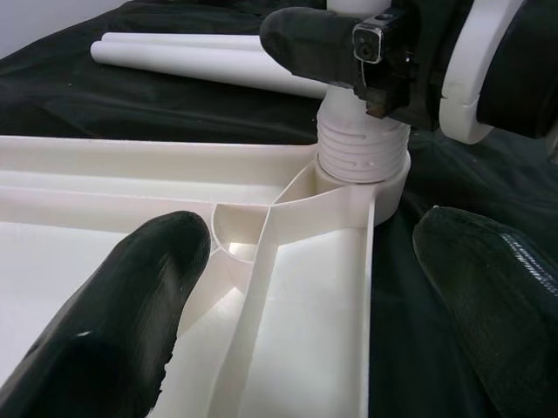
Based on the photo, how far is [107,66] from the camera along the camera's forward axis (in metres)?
0.486

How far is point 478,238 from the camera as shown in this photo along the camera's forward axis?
7.6cm

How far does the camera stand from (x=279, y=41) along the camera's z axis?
0.540ft

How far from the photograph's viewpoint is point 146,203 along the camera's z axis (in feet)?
0.705

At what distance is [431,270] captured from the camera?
9.3 cm

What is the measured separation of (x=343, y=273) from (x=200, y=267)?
0.124 m

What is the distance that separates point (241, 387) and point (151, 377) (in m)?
0.111

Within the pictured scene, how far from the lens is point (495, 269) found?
6.9 centimetres

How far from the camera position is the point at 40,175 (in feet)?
0.995

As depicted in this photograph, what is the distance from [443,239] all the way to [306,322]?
0.375 ft

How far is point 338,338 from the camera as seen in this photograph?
0.176 meters

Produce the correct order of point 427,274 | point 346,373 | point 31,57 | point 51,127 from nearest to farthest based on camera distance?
point 427,274
point 346,373
point 51,127
point 31,57

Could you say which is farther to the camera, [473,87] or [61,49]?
[61,49]

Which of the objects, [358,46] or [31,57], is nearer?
[358,46]

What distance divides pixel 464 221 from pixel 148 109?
1.219 ft

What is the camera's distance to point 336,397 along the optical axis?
15.7cm

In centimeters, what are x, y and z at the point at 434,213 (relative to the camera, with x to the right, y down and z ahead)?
(4.0, 0.2, 9.4)

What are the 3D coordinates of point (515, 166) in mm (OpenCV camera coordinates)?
(194, -33, 293)

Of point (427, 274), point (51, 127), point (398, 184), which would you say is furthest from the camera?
point (51, 127)

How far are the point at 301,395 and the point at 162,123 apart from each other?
29.5 centimetres

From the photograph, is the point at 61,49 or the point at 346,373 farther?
the point at 61,49

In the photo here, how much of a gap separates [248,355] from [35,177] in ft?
0.834

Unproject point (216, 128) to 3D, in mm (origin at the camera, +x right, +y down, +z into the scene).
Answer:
(-64, -75, 343)
